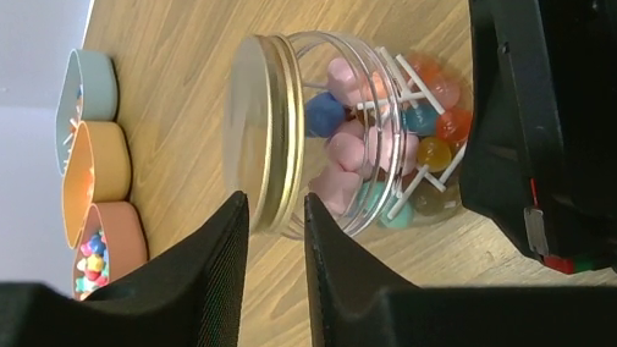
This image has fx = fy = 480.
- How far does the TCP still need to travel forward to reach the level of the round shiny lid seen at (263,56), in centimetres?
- 2.8 centimetres
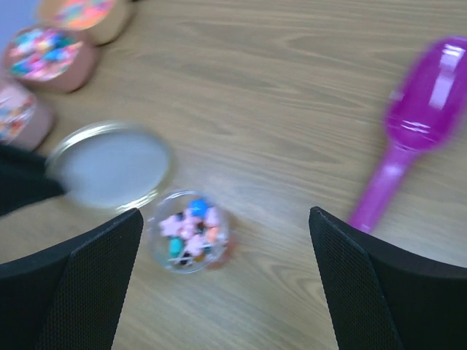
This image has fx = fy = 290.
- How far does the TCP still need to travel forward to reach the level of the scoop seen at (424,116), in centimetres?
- 13.7 centimetres
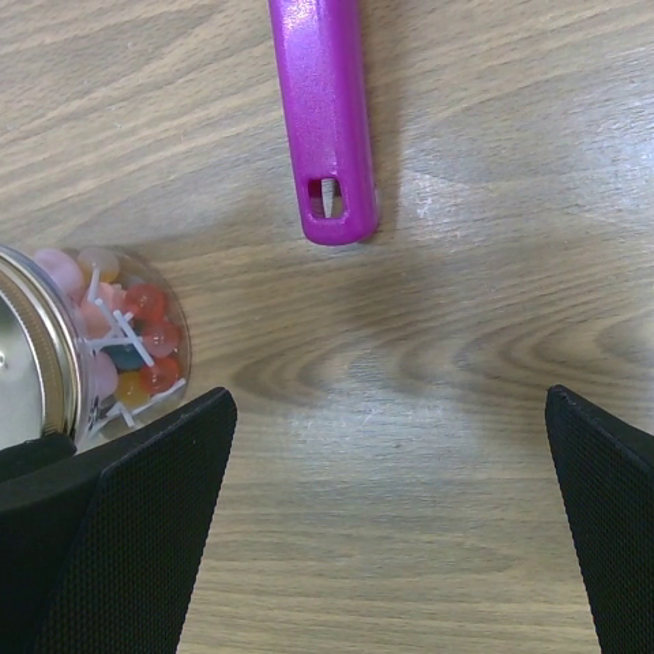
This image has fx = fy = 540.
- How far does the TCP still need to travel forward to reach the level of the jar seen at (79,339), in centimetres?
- 2.7 centimetres
